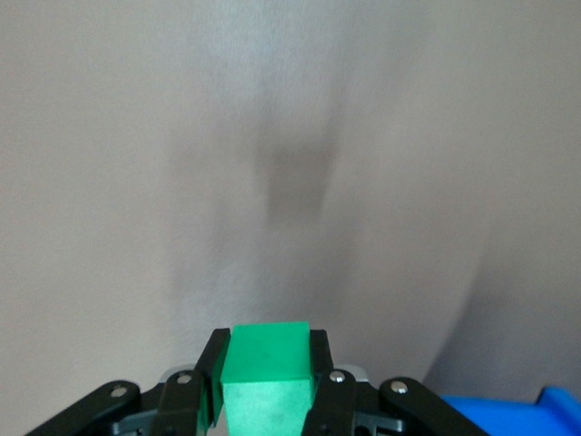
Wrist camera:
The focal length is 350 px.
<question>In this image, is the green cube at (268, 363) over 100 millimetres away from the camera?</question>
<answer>Yes.</answer>
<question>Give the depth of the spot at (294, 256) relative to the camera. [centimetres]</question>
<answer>25.7 centimetres, roughly.</answer>
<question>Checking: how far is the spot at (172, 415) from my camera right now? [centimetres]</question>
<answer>About 9.1 centimetres.</answer>
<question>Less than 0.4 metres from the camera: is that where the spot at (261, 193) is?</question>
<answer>Yes.</answer>
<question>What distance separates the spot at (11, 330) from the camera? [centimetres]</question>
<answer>About 25.5 centimetres.</answer>
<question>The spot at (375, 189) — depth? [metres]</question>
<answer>Looks like 0.247 metres.</answer>
